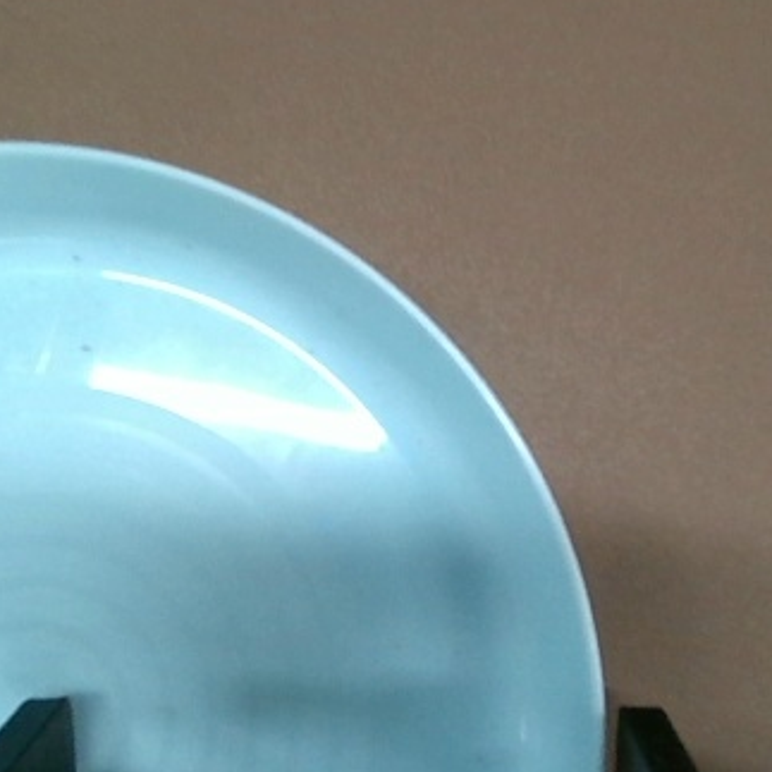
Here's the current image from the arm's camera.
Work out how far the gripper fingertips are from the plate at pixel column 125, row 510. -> approx 56 millimeters
